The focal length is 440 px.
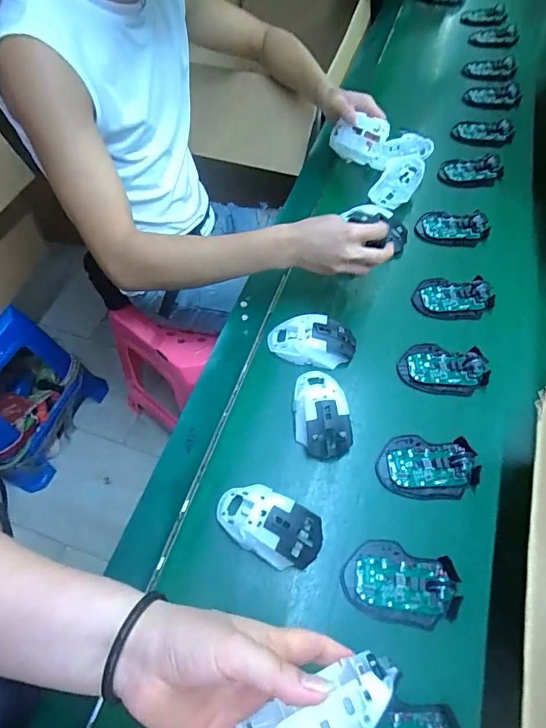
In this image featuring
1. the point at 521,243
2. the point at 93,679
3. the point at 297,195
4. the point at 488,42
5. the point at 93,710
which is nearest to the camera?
the point at 93,679

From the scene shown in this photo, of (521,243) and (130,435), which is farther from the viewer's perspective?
(130,435)

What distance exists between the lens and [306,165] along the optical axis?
801 millimetres

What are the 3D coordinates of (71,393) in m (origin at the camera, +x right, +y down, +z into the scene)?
(-0.585, 0.087, 1.268)

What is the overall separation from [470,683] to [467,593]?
0.077 metres

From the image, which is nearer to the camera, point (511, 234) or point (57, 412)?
point (511, 234)

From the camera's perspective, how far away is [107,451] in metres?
1.329

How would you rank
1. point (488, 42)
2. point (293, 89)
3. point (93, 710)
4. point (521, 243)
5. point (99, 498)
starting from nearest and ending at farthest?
1. point (93, 710)
2. point (521, 243)
3. point (293, 89)
4. point (488, 42)
5. point (99, 498)

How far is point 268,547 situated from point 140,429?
0.980 metres

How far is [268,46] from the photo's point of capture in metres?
0.824

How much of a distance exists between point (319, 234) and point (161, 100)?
1.245 feet

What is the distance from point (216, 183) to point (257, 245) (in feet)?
1.501

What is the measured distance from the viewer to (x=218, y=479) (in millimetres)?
517

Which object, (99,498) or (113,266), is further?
(99,498)

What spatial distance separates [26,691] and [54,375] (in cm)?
96.0

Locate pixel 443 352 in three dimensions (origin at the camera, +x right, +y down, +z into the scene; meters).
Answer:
(0.232, -0.015, 0.595)

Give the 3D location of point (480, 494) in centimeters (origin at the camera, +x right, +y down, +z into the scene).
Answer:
(24.0, 15.1, 50.6)

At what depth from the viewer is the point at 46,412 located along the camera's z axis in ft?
3.949

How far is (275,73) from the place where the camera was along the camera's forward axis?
35.58 inches

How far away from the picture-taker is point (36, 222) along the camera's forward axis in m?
1.007

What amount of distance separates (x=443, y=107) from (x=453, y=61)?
0.219m

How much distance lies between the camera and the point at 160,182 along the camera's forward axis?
0.749 metres

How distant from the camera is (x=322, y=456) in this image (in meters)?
0.520
